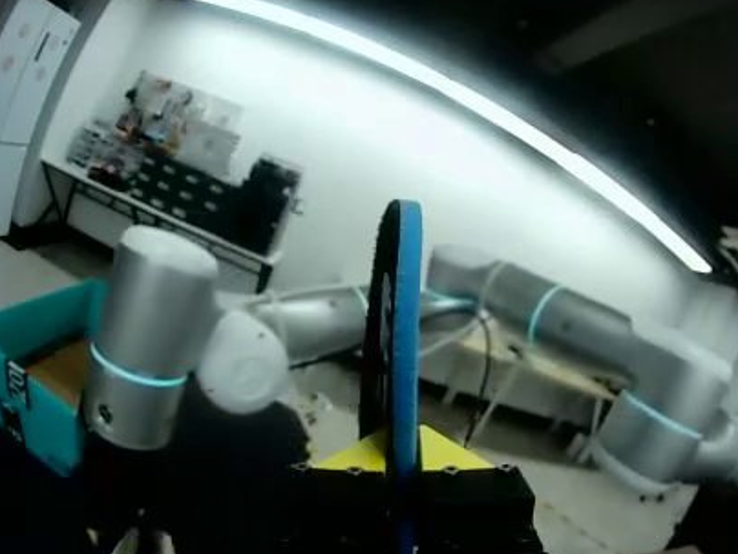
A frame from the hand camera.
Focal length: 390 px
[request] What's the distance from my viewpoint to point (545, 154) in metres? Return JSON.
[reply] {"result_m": 3.19}
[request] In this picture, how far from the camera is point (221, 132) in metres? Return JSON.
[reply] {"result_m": 2.59}
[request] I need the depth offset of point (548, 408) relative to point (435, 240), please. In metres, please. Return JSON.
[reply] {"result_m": 0.48}
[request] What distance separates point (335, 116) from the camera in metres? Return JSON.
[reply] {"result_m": 2.99}
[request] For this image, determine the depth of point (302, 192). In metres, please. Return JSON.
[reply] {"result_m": 3.06}
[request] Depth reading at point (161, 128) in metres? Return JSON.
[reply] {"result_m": 2.86}
